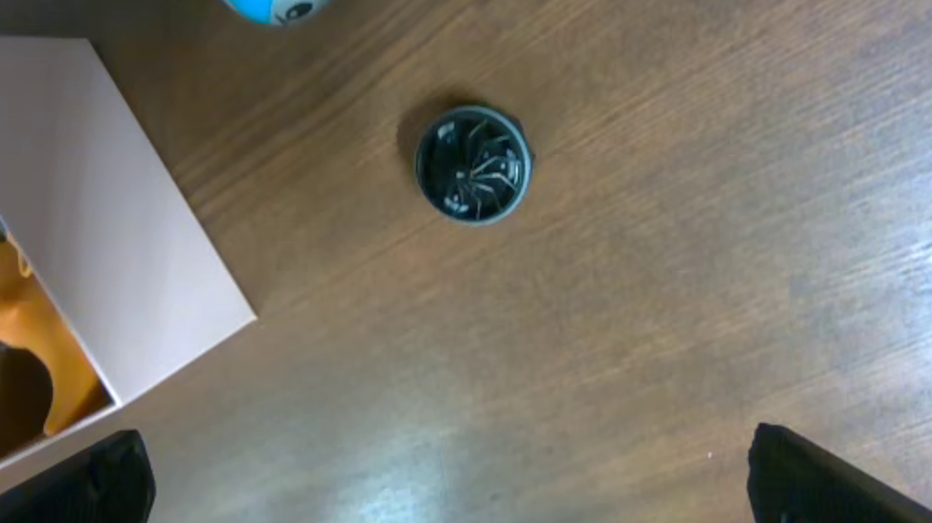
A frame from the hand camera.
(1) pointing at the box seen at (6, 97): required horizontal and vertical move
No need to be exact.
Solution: Left by 8 inches, then up by 1 inch
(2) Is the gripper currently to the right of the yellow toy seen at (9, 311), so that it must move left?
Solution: Yes
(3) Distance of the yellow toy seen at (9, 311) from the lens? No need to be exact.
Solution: 12 inches
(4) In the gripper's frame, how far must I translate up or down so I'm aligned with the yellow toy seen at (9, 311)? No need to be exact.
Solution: Down by 4 inches
